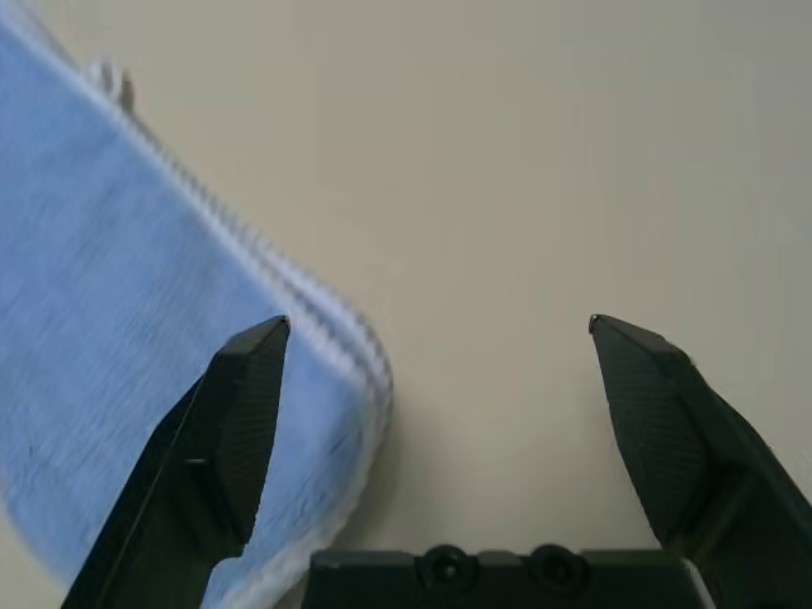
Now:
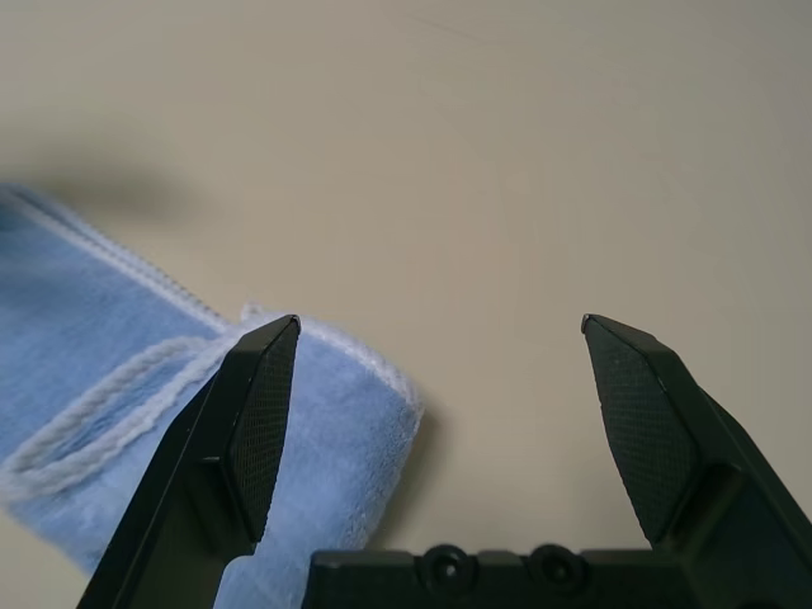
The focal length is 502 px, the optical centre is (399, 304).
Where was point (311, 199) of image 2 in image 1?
[279, 37]
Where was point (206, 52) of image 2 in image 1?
out of view
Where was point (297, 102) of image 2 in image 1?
out of view
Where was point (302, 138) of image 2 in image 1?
out of view
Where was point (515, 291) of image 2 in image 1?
[498, 183]
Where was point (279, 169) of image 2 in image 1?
out of view
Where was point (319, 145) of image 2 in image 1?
out of view
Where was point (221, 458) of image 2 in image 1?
on the gripper
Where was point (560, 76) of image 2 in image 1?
out of view
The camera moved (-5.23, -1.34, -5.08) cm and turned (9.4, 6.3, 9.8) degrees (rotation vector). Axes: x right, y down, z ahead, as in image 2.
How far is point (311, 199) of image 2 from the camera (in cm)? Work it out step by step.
In image 1: (279, 37)
Lens distortion: small
With the camera's turn undone = (279, 37) rotated by (-9.4, -6.3, -9.8) degrees = (193, 155)
Disparity in x = 193 - 311 = -118 px
Pixels from centre = 193 - 399 = -206 px
Depth = (focal length * move right - pixels from centre * move ahead) / disparity = (502 * (-5.23) - (-206) * (-5.08)) / (-118) = (-2625.46 - 1046.48) / (-118) = -3671.94 / (-118) = 31.1 cm
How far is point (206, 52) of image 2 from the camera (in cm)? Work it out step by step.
In image 1: out of view, so can't triangulate
Estimated depth: about 37.0 cm
